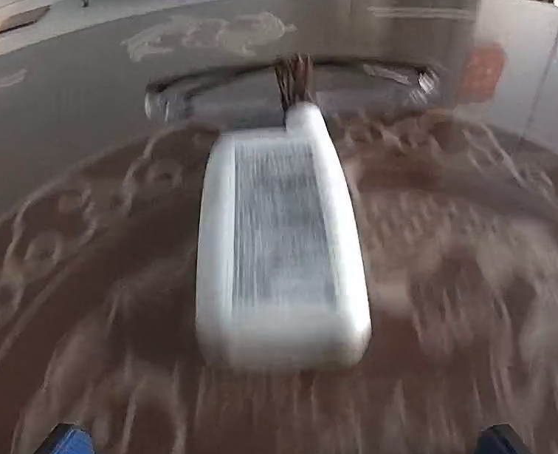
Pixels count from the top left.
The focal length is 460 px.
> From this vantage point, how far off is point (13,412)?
115 millimetres
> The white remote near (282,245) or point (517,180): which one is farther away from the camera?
point (517,180)
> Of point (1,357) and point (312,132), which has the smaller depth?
point (1,357)
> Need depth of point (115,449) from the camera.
110 millimetres
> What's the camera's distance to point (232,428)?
115 millimetres
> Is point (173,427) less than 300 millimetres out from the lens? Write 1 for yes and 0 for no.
1
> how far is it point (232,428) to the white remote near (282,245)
54 millimetres
